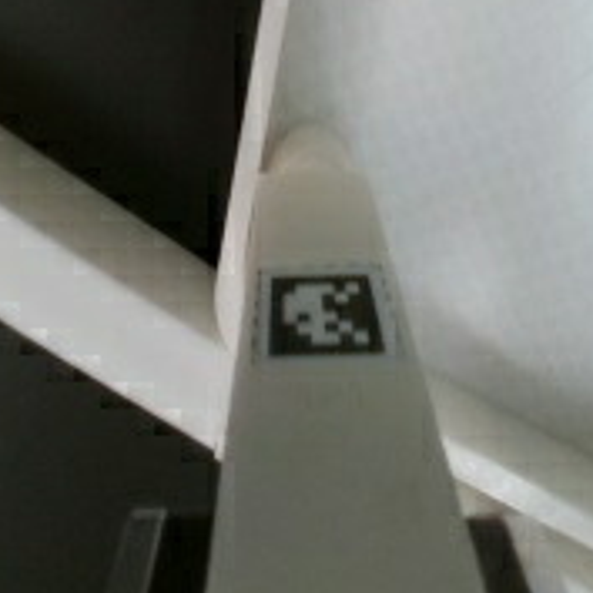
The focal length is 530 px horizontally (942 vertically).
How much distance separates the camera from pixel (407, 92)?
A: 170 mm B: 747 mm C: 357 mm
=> A: 170 mm
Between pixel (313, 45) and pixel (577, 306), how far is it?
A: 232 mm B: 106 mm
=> B: 106 mm
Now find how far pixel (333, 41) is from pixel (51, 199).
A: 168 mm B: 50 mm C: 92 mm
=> C: 92 mm
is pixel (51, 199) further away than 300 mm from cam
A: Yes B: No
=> B: No
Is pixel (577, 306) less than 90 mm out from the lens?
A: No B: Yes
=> A: No
